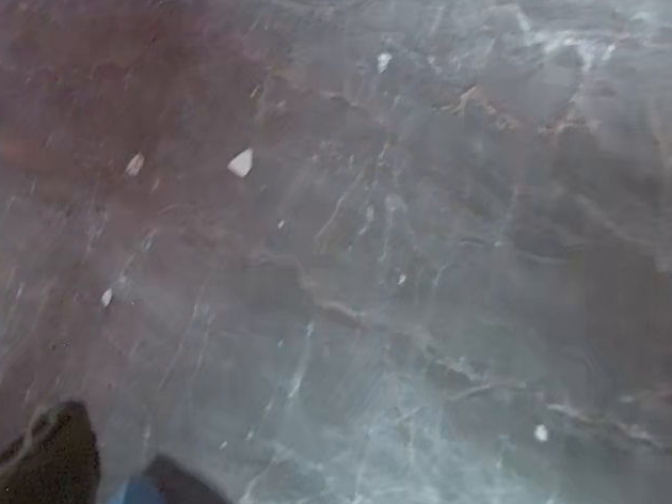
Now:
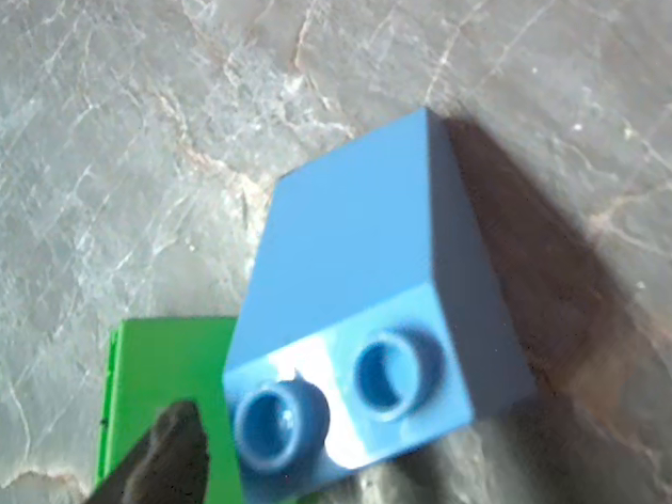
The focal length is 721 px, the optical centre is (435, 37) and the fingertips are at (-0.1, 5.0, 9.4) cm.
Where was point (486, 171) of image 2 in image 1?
[180, 494]
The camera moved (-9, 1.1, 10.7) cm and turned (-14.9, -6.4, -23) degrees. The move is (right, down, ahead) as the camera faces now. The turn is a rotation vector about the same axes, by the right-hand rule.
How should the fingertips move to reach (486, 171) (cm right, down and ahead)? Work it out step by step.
Match in image 1: (180, 494)
Lens distortion: small
With the camera's turn undone = (180, 494) rotated by (14.9, 6.4, 23) degrees = (185, 158)
Shift in x = 185 - 486 = -301 px
Pixels from centre = 185 - 435 = -250 px
Depth = (focal length · move right - pixels from centre · move ahead) / shift = (721 · (-9) - (-250) · 10.7) / (-301) = (-6489 - (-2675)) / (-301) = -3814 / (-301) = 12.7 cm
Right of the camera ≈ 0.9 cm
Down from the camera ≈ 2.2 cm
Offset = (right, down, depth) - fingertips = (0.9, 2.2, 12.7) - (-0.1, 5.0, 9.4) = (1.0, -2.8, 3.3) cm
Would closing now pinch that exact spot? no
